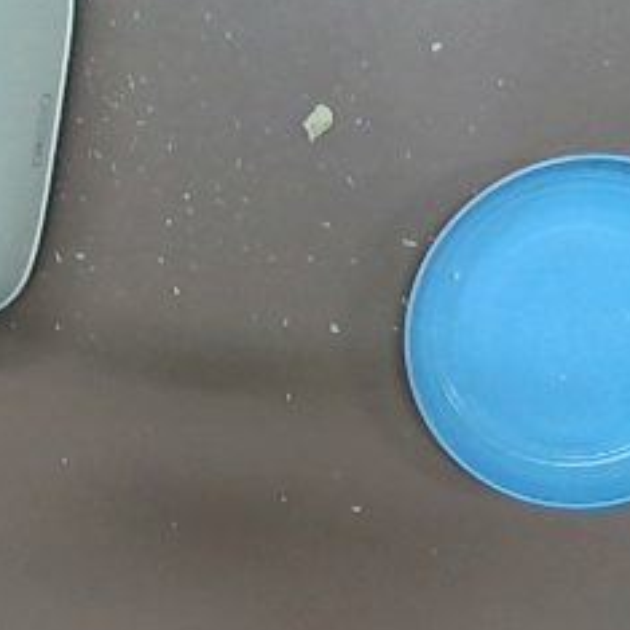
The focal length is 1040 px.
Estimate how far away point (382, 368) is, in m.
0.601
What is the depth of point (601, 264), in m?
0.578
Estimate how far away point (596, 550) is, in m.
0.619
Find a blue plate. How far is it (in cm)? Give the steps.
Position in the image: (588, 315)
Endpoints: (587, 156), (587, 505)
Span in pixels = 505 - 156 = 349 px
Actual span ~ 19.6 cm
Distance from the camera = focal length * actual span / span in pixels = 1040 * 19.6 / 349 = 58.4 cm
